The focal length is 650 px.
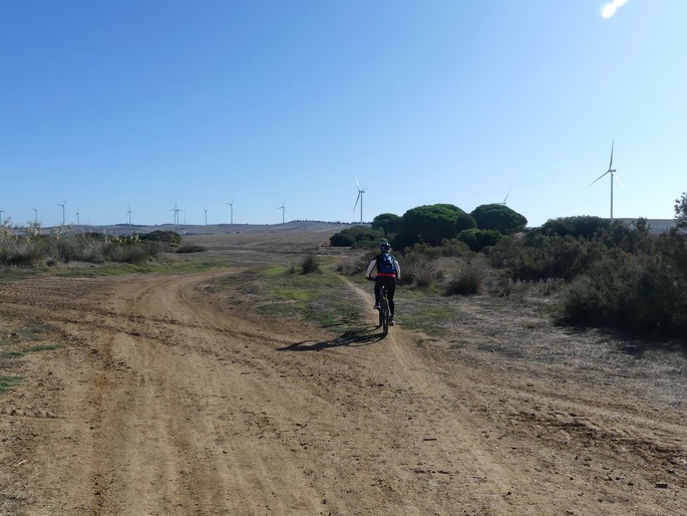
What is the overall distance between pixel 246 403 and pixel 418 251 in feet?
89.6

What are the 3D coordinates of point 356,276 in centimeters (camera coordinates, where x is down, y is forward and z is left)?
(86, 3007, -60)

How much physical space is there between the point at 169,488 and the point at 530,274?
68.7ft

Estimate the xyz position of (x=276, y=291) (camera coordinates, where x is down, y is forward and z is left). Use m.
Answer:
(1.12, 21.83, 2.23)

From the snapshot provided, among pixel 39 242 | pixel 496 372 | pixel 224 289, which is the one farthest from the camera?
pixel 39 242

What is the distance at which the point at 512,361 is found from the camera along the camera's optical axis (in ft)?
34.8

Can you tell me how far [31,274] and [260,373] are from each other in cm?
2102

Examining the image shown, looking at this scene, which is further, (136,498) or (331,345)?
(331,345)

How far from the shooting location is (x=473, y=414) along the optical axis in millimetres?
7499

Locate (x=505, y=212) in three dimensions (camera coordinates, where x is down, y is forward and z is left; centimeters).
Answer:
(-408, 5831, -1456)

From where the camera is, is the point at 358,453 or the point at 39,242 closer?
the point at 358,453

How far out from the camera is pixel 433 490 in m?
5.23

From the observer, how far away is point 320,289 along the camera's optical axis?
22.7 metres

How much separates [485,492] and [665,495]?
1408 mm

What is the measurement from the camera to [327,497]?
5.10m

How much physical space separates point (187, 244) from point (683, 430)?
64349 mm

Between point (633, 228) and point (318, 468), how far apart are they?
3085 centimetres

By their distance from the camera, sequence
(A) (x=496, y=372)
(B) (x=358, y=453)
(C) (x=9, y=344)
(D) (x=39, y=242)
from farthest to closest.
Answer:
(D) (x=39, y=242) > (C) (x=9, y=344) > (A) (x=496, y=372) > (B) (x=358, y=453)

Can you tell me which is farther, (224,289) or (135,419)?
(224,289)

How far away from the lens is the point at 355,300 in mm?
19580

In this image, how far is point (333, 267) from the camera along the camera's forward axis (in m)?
36.3

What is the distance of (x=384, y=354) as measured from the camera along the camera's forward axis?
11316 mm

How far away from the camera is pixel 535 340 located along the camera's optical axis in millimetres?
12537
